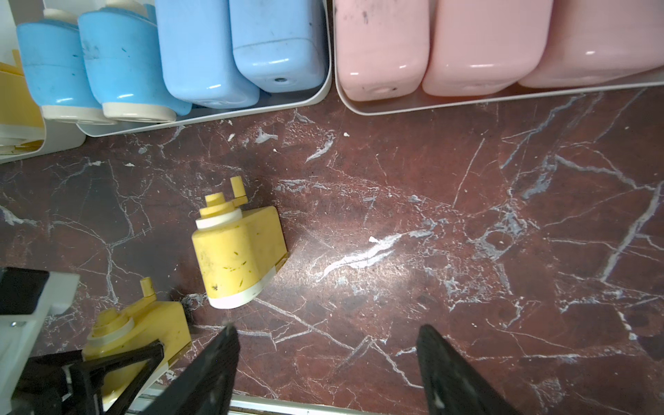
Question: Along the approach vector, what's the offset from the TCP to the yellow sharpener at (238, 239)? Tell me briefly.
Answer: The approach depth from the fingertips to the yellow sharpener at (238, 239) is about 8.9 cm.

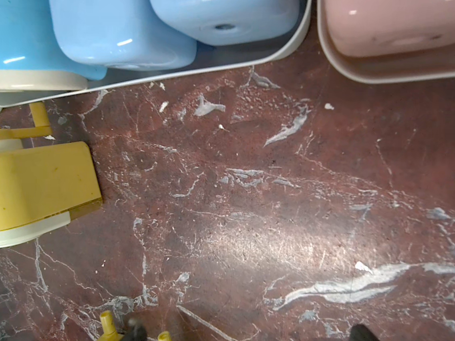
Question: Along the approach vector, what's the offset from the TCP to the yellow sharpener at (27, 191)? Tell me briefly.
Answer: The approach depth from the fingertips to the yellow sharpener at (27, 191) is about 11.4 cm.

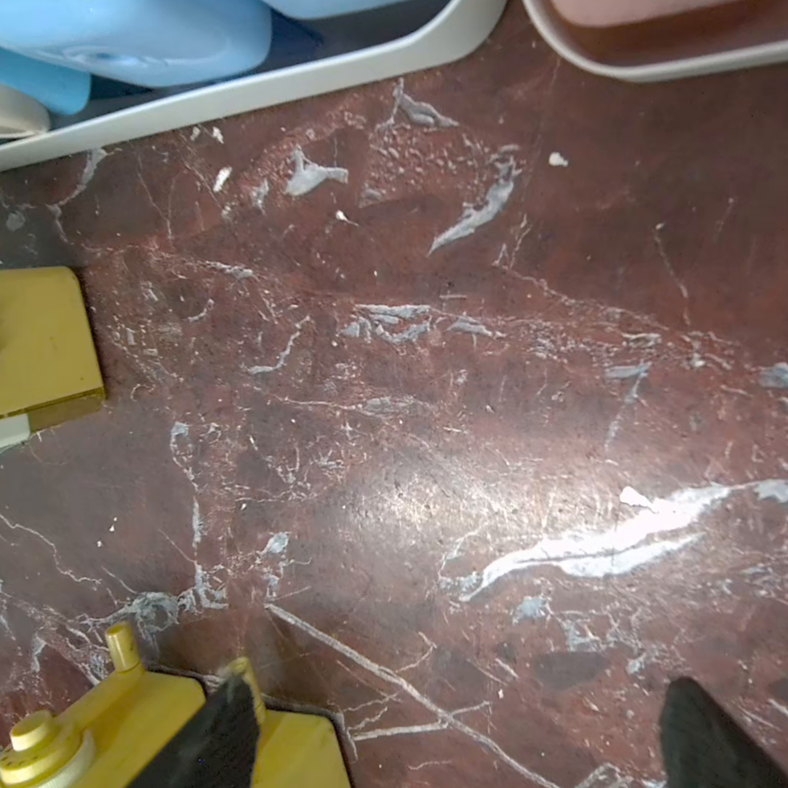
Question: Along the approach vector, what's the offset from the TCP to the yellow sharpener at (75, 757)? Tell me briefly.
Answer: The approach depth from the fingertips to the yellow sharpener at (75, 757) is about 7.4 cm.

